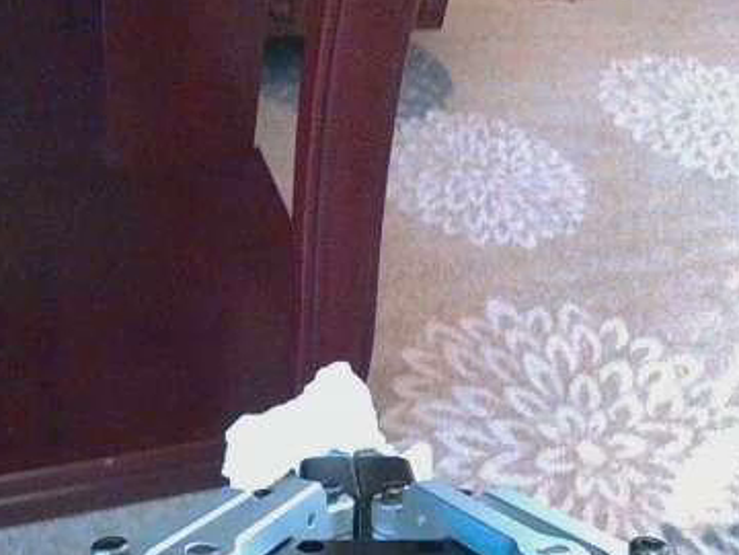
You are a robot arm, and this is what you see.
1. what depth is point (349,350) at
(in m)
approx. 0.69 metres
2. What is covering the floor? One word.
Carpet
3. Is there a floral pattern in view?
Yes, there are large pale flower shapes on the right.
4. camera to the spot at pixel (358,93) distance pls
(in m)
approx. 0.58 metres
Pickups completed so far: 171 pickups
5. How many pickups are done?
So far, 171 pickups have been completed.
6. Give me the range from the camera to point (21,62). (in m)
approx. 0.84 metres
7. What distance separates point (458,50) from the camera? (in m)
approx. 1.51 metres
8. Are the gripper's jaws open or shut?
Shut, or nearly so
